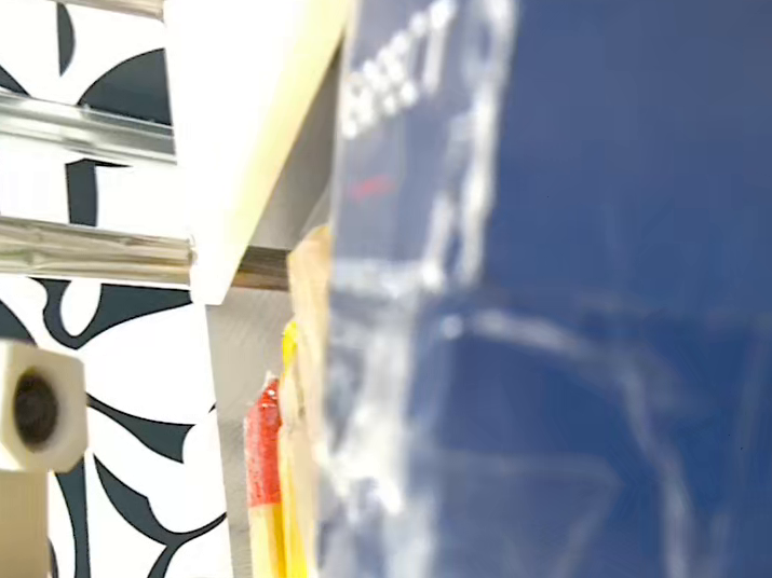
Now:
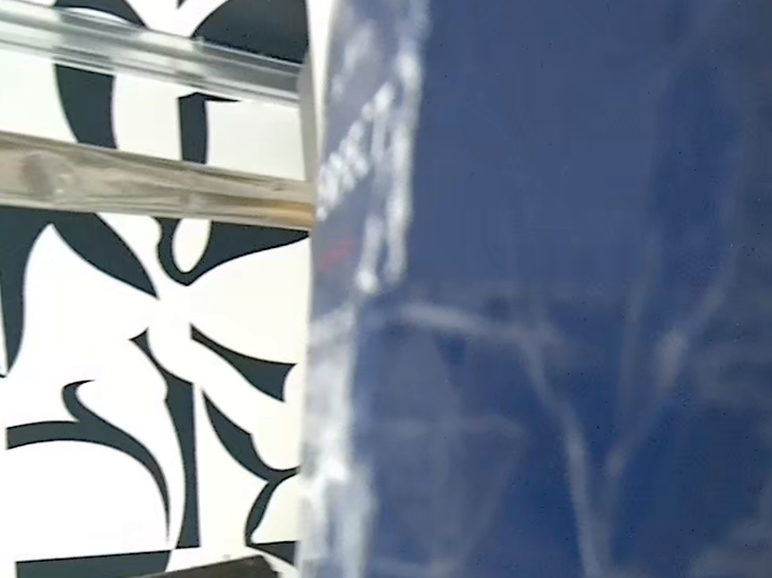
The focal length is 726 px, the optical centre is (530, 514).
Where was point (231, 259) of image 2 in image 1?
[123, 321]
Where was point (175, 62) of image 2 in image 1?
[61, 129]
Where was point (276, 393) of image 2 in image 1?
[175, 454]
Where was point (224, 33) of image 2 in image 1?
[110, 101]
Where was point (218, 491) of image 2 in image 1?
[111, 556]
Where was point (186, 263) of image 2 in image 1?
[75, 327]
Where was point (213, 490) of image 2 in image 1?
[105, 557]
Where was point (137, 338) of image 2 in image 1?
hidden
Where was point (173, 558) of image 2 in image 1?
out of view
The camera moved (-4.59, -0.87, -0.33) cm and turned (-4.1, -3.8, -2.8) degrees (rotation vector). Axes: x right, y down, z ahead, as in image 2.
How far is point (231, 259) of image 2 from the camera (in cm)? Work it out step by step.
Same point in image 1: (123, 321)
Lens distortion: small, but non-square pixels can throw off triangulation
Depth by eye: about 78.6 cm
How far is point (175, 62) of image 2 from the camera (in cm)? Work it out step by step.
Same point in image 1: (61, 129)
Lens distortion: small, but non-square pixels can throw off triangulation
Depth by eye: about 72.7 cm
